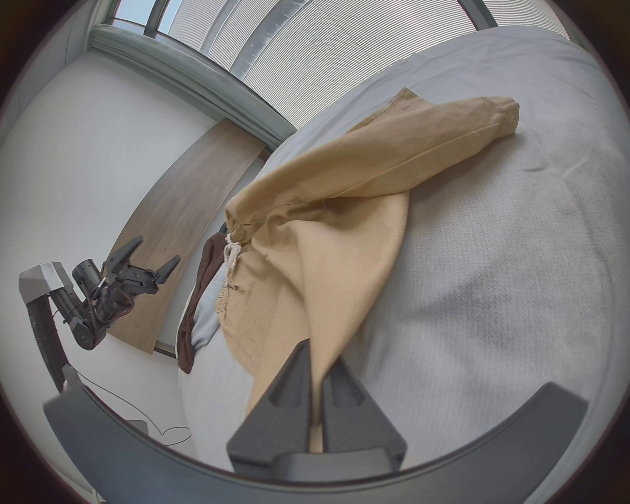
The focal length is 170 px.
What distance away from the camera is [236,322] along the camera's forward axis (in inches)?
9.45

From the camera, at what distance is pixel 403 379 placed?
2.86 inches

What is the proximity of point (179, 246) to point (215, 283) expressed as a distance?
0.605 meters

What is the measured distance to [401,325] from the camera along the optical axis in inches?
3.52

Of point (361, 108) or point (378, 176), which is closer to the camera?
point (378, 176)

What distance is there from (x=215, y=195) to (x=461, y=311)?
43.81 inches

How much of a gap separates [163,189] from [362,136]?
1067 mm

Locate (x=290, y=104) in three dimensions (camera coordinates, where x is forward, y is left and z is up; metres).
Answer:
(0.918, 0.161, 1.000)

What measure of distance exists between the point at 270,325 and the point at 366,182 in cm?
17.2

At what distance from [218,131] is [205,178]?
407mm

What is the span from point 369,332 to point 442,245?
0.073m

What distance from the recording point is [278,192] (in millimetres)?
169

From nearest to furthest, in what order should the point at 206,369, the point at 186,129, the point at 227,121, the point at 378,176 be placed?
the point at 378,176, the point at 206,369, the point at 186,129, the point at 227,121

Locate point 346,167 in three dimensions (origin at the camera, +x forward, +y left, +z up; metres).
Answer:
(0.113, -0.023, 0.061)

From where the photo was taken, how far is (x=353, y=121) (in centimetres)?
31.2

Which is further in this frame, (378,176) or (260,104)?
(260,104)

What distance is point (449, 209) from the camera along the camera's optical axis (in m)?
0.095

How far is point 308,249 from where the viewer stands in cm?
12.1

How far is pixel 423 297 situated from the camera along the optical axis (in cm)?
8.8

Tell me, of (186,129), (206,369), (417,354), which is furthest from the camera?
(186,129)

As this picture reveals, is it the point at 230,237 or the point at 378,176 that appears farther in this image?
the point at 230,237

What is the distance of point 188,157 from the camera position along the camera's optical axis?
0.792 meters

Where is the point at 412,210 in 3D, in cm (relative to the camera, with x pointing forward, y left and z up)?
(11.7, -7.5, 3.2)
